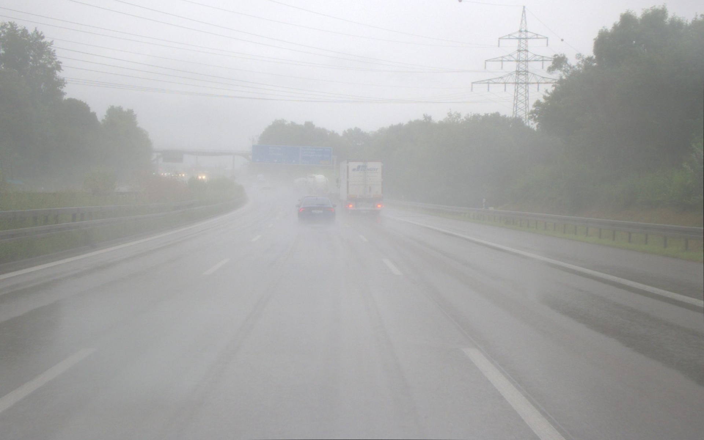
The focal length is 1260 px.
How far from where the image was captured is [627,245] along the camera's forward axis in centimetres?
3725

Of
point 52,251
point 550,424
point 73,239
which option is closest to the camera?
point 550,424

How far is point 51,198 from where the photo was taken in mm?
35596

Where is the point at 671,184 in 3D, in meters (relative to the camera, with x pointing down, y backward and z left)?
(-1.31, -52.58, -13.47)

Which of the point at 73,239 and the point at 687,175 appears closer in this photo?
the point at 73,239

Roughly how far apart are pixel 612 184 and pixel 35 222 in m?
40.3

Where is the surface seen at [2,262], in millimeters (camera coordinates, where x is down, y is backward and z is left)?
(971, -26215, 7241)

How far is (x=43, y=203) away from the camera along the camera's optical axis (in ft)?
116

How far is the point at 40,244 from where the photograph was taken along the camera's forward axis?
29776mm

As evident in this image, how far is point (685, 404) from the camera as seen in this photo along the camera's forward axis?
29.8ft

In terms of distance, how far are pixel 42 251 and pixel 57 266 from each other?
146 inches

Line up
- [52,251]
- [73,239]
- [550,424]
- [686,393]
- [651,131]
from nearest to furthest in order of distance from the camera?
[550,424] < [686,393] < [52,251] < [73,239] < [651,131]

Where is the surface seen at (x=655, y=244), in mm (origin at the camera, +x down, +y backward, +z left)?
(811, -35007, -8524)

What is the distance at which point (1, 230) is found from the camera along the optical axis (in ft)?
89.0

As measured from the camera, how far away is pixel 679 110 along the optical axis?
57.5 meters

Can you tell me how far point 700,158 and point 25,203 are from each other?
25.4 meters

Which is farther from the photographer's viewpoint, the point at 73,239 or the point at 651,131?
the point at 651,131

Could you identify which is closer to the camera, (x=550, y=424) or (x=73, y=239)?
(x=550, y=424)

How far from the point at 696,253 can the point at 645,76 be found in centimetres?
2683

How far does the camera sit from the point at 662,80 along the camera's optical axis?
56617mm

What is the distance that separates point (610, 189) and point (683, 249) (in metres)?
32.2

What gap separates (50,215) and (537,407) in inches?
1003

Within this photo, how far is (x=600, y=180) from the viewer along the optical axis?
65.3 metres
